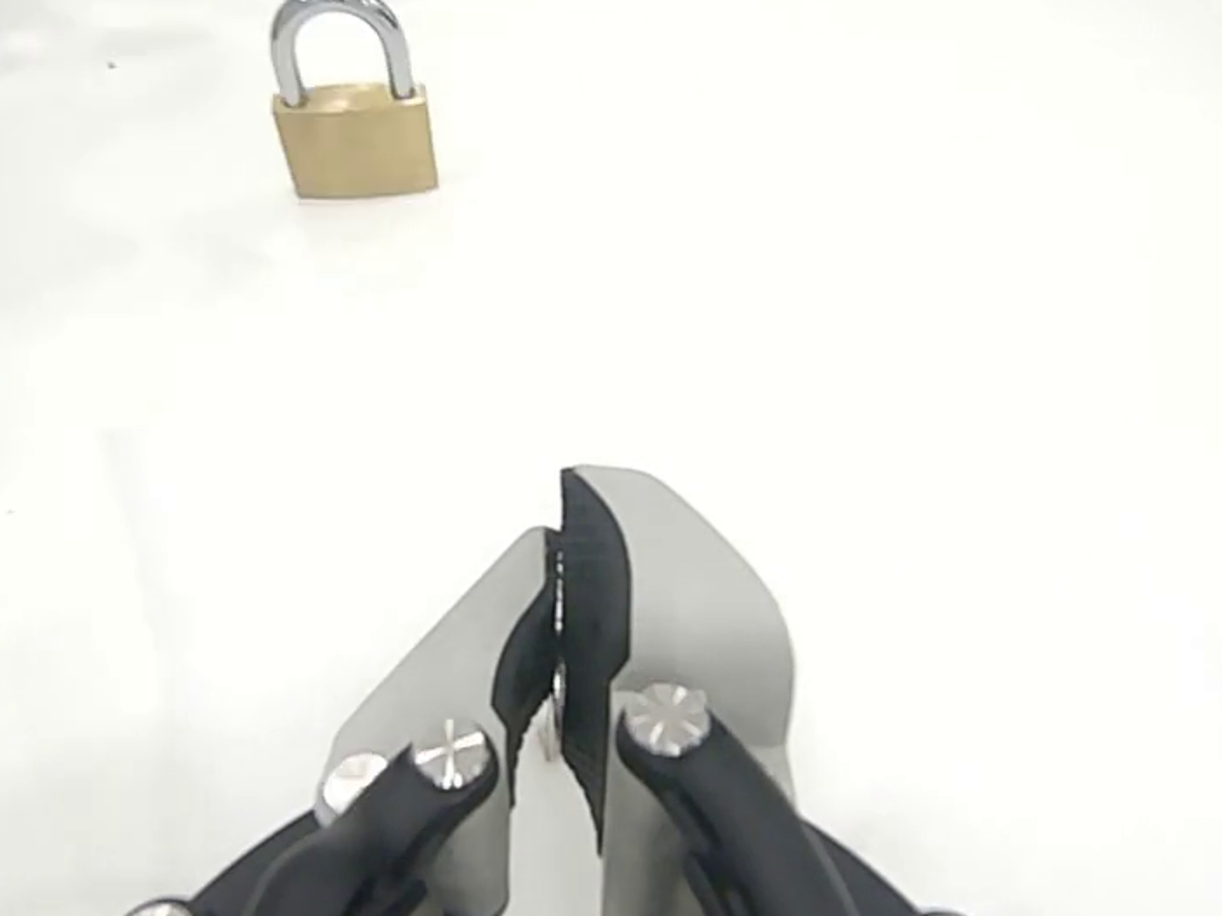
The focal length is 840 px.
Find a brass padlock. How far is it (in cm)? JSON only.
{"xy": [350, 136], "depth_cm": 24.0}
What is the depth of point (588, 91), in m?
0.278
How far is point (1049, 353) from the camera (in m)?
0.229
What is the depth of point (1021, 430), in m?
0.217
